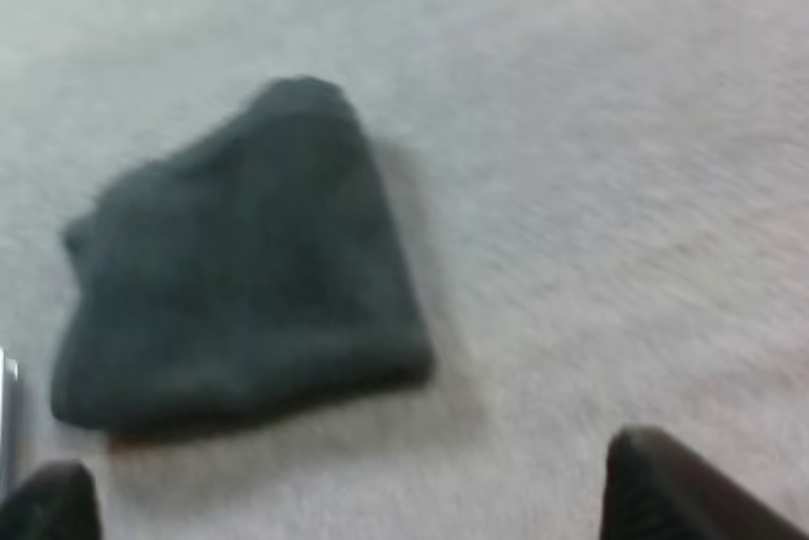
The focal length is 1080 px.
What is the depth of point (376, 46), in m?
0.518
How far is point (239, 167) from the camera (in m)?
0.426
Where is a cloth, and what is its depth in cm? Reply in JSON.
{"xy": [239, 262], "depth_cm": 40.4}
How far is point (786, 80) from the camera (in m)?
0.443
